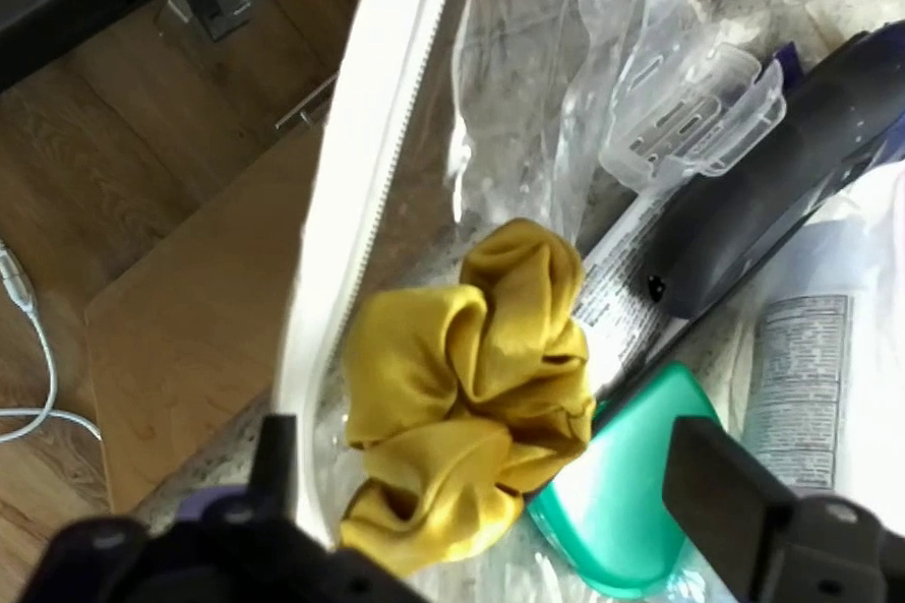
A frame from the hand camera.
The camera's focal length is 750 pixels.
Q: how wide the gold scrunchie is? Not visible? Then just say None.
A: ~65 millimetres.
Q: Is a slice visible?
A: No.
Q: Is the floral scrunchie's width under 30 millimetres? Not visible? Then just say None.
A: None
